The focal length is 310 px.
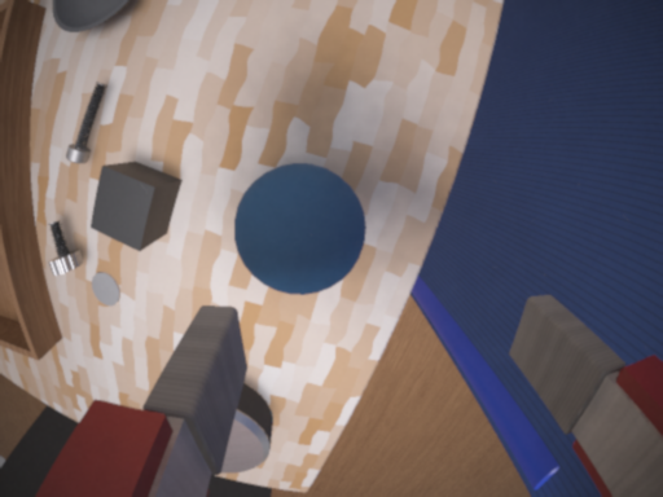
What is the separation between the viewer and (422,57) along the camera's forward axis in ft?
0.452

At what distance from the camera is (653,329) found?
207mm

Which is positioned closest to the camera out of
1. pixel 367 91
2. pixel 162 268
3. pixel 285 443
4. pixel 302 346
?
pixel 367 91

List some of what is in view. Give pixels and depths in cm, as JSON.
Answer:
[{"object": "bolt", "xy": [82, 148], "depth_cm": 13.0}, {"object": "ball", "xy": [299, 228], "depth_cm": 10.5}, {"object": "block", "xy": [134, 203], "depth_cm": 12.1}, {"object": "coin", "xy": [105, 289], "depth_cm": 16.4}]

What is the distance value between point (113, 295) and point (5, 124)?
13.8 centimetres

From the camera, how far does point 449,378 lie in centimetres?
141.2

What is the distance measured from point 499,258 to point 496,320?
0.408ft

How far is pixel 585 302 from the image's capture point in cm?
32.4

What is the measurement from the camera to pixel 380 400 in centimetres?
142.2

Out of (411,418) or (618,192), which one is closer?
(618,192)

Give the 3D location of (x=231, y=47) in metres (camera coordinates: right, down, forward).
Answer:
(-0.052, -0.103, 0.131)

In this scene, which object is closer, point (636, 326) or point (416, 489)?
point (636, 326)

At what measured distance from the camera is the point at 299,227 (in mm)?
105

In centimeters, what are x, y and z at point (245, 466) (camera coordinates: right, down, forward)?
(-6.1, 15.3, 17.6)

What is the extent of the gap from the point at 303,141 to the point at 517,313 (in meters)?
0.485

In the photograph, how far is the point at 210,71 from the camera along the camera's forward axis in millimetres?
134

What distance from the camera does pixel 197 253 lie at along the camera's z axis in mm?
163

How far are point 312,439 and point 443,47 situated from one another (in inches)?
11.11
